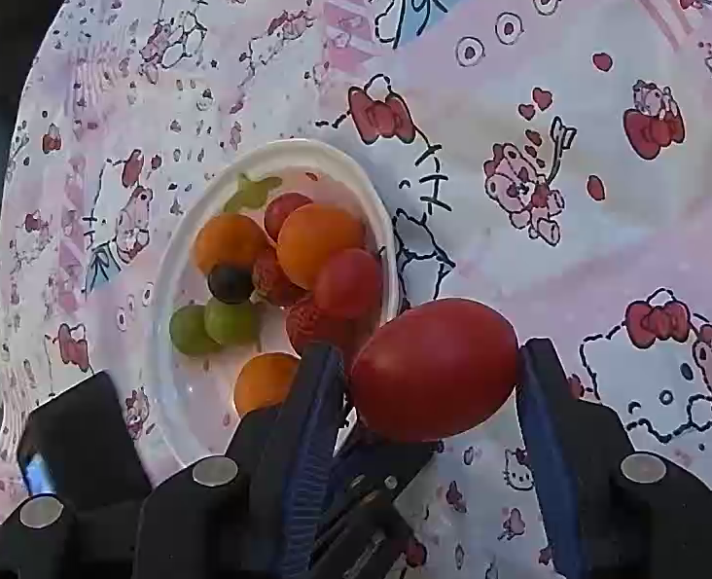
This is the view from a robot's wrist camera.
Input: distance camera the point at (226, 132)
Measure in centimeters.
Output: About 39.3 cm from the camera.
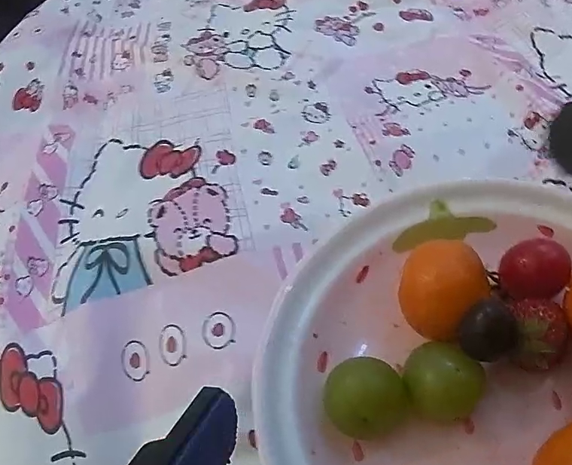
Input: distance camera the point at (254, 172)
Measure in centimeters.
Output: About 25.7 cm from the camera.
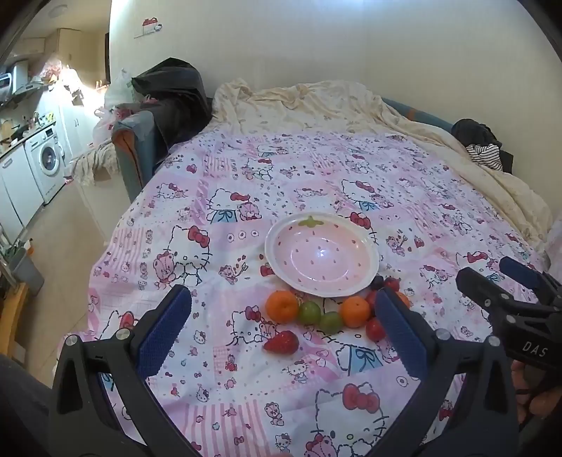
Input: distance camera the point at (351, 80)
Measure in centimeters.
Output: About 148.8 cm from the camera.
